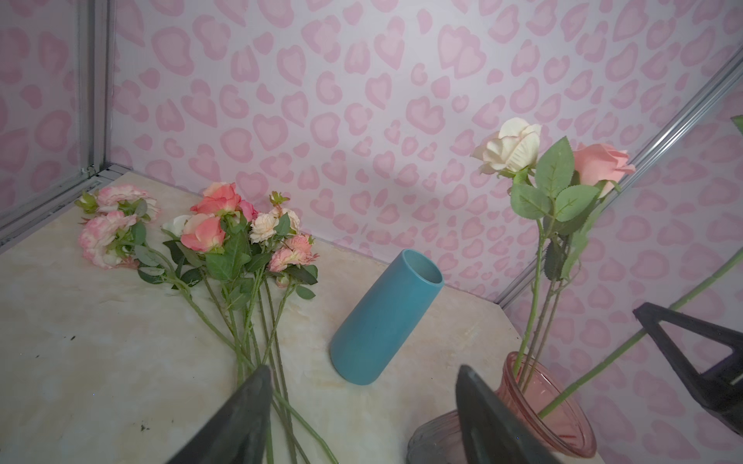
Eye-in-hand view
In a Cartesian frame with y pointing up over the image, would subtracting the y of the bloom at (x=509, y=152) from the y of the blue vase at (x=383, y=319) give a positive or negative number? negative
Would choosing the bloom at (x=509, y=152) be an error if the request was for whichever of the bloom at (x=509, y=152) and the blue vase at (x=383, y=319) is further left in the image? yes
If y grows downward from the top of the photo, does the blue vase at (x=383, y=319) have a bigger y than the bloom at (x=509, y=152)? yes
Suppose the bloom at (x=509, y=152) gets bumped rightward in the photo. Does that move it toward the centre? no
